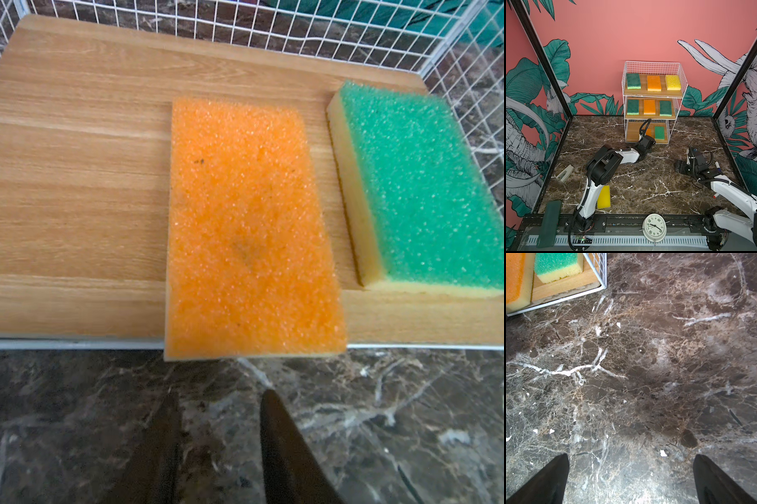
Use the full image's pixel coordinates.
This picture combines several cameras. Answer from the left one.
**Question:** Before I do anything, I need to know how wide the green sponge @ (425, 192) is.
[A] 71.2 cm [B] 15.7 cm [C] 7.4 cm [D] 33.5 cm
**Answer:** C

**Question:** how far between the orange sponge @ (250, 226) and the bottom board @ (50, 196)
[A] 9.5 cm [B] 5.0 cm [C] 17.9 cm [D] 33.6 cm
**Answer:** A

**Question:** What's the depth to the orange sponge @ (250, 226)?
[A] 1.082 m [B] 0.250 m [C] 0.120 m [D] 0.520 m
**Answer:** C

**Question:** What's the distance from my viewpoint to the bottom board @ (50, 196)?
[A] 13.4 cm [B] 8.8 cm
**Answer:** A

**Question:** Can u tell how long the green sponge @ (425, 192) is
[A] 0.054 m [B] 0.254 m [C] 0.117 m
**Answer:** C

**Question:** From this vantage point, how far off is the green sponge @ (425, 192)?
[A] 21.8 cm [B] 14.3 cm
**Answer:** B

